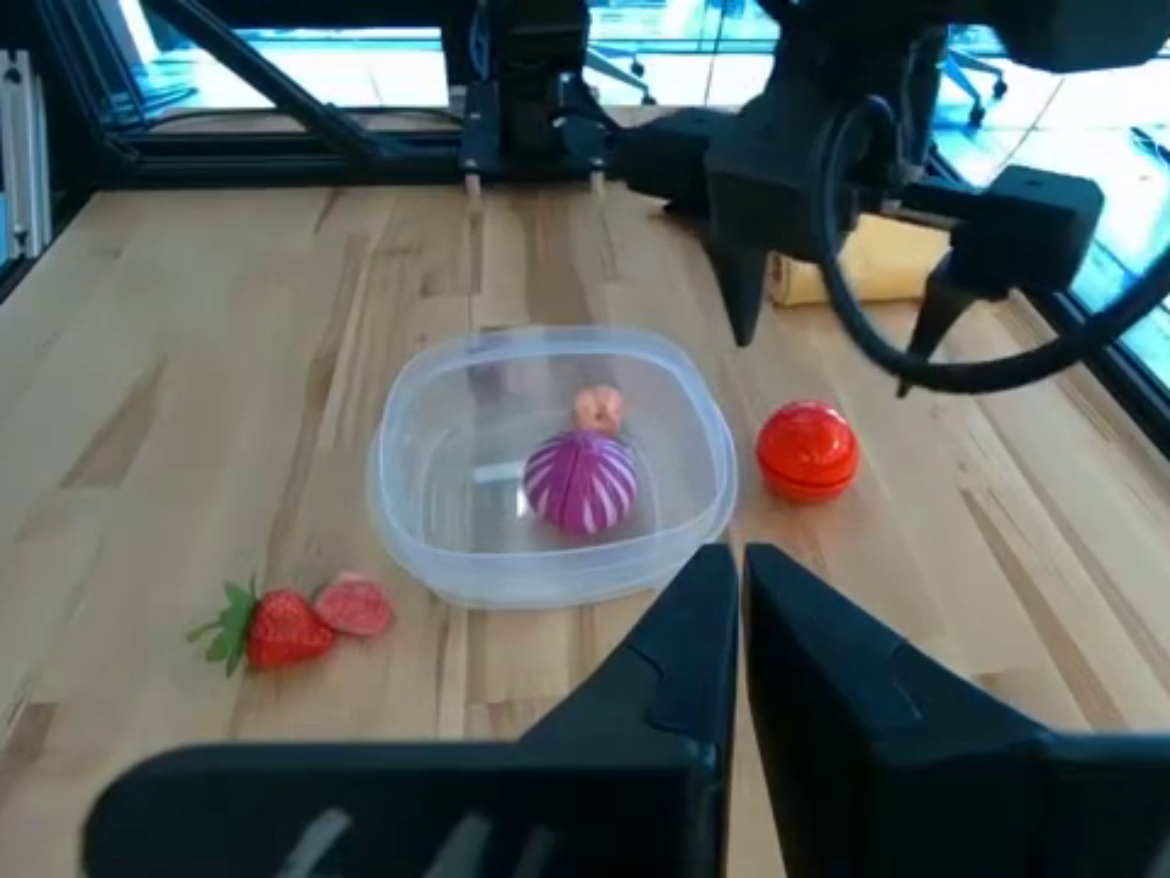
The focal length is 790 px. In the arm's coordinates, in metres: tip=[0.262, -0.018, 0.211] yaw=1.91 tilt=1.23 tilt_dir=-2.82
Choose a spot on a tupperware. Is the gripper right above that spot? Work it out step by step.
Tupperware: at (425, 415)
Going straight down, the gripper lands: below the image
Gap right in the image ≈ -0.143 m
Gap up in the image ≈ 0.289 m
Image right, in the arm's axes = (cos(yaw), sin(yaw)) = (cos(1.91), sin(1.91)) = (-0.333, 0.943)
Image up, in the arm's axes = (-sin(yaw), cos(yaw)) = (-0.943, -0.333)
Move = gap right × image right + gap up × image up = -0.143 × (-0.333, 0.943) + 0.289 × (-0.943, -0.333) = (-0.225, -0.231) m
Target = tip + move = (0.262, -0.018) + (-0.225, -0.231) = (0.037, -0.249) m
Length of the move = √((-0.225)² + (-0.231)²) = 0.322 m
Lined up (within 0.02 m)? 0.322 ≥ 0.02, so no
